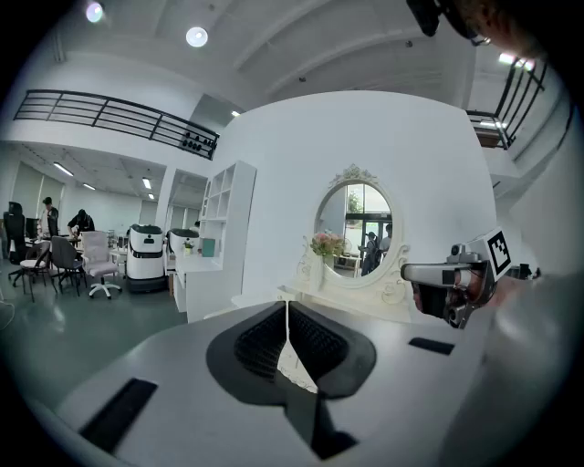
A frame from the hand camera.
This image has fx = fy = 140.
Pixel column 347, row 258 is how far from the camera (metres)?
0.788 metres

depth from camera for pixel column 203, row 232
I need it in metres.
1.792 metres

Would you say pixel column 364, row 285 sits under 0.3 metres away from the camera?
Nope

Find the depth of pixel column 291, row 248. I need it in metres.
1.053 metres

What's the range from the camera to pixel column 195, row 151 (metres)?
2.888 metres

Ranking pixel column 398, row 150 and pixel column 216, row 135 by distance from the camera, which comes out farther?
Pixel column 216, row 135

